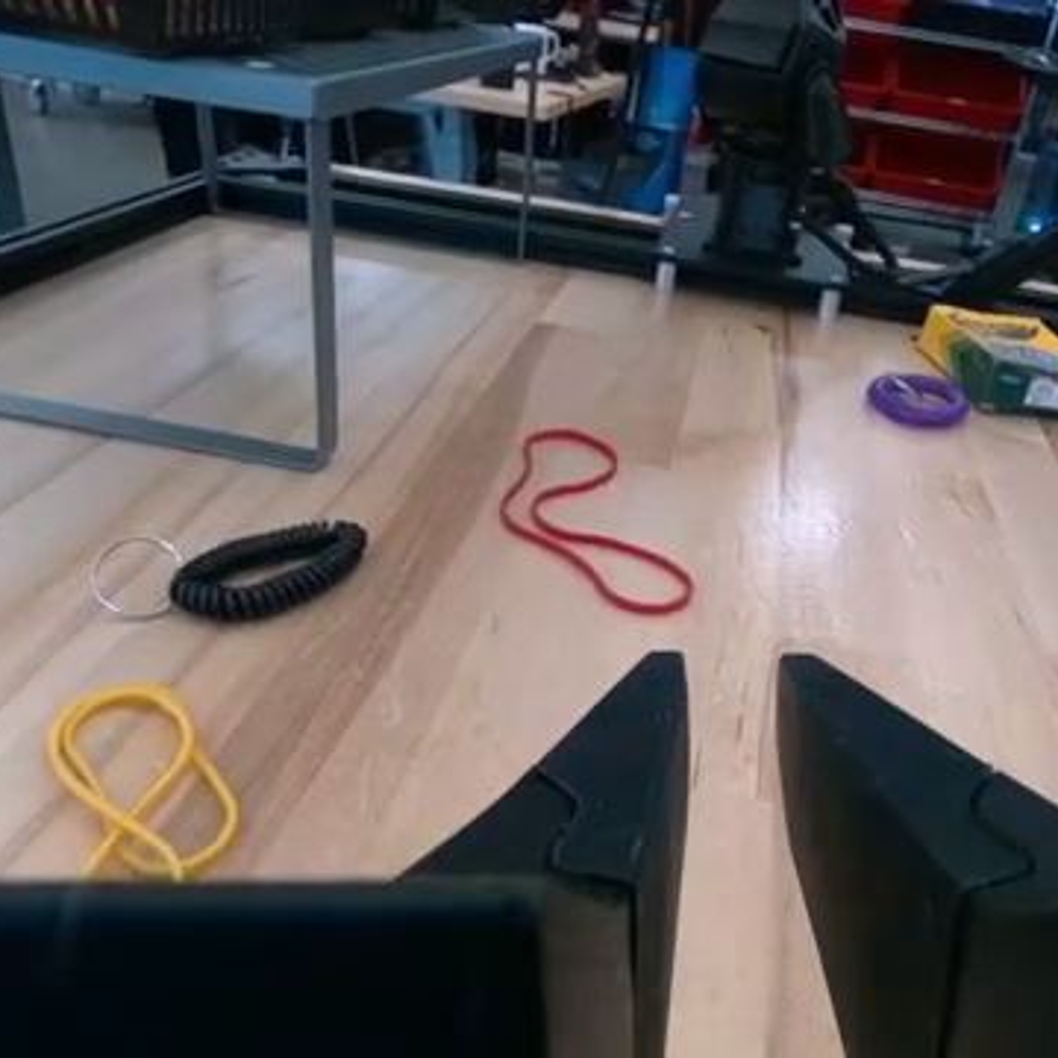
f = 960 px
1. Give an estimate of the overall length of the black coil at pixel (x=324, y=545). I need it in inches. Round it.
about 2 inches
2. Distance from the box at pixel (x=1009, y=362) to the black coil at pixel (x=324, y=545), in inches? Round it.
about 14 inches
